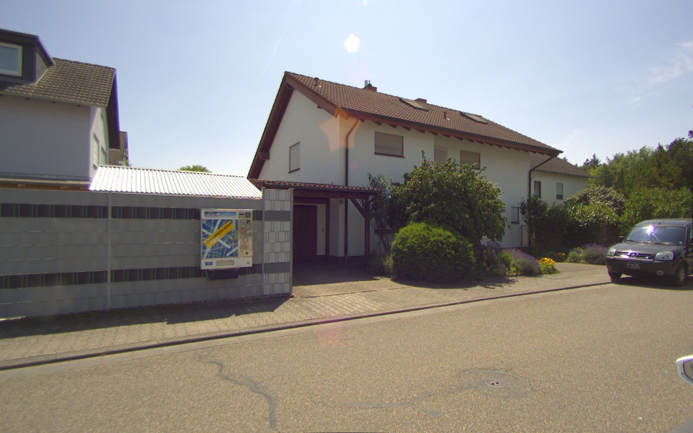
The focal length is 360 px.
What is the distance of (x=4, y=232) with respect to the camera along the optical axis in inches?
202

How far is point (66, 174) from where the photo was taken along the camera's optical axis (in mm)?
13444

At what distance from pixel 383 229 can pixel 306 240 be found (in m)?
3.38

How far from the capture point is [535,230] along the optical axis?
1769cm

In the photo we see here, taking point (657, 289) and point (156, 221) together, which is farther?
point (657, 289)

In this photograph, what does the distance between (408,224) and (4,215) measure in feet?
26.9

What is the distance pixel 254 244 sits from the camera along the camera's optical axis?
6850 mm

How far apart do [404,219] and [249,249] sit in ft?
20.5

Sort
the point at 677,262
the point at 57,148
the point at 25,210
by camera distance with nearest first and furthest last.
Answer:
the point at 25,210 < the point at 677,262 < the point at 57,148

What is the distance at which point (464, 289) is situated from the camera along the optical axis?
8.13 metres

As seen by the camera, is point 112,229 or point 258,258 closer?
point 112,229

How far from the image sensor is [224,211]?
6419 millimetres

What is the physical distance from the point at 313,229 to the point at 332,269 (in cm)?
280

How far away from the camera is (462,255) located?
9186mm

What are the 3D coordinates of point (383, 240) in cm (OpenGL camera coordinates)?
(119, -71, -1244)

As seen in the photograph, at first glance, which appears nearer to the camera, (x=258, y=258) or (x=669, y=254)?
(x=258, y=258)

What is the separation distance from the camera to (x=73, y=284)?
550 cm

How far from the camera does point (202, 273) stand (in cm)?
636

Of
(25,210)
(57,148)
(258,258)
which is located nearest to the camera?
(25,210)

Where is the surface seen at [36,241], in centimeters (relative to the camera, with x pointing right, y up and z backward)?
(-468, -32, -532)

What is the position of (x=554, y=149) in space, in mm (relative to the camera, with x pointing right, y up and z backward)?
(11080, 3627, -19183)

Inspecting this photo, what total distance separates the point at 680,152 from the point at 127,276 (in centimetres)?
3363

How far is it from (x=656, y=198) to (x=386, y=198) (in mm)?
13501
